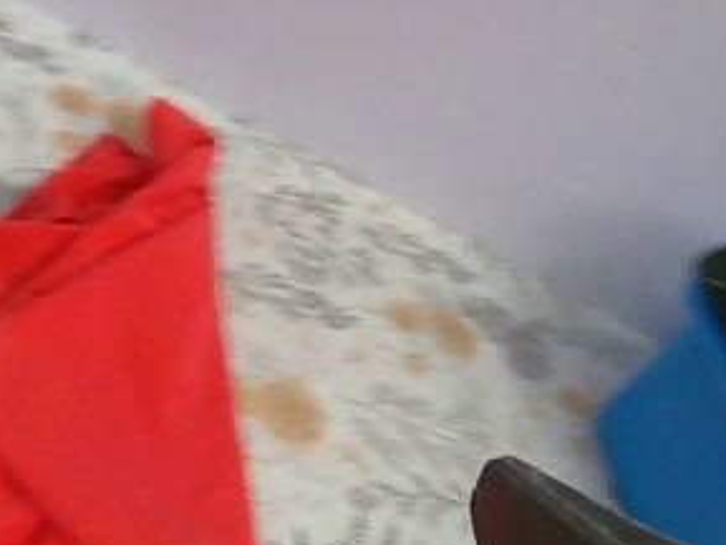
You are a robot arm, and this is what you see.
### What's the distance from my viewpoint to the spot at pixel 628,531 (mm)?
116 millimeters

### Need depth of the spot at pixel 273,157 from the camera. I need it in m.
0.694 meters

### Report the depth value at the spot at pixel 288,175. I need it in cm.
69.3 centimeters

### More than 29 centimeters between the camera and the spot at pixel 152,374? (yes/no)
yes

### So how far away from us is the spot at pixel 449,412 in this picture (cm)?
63.8 centimeters

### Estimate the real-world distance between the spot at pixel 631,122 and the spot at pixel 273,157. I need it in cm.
24.0 centimeters

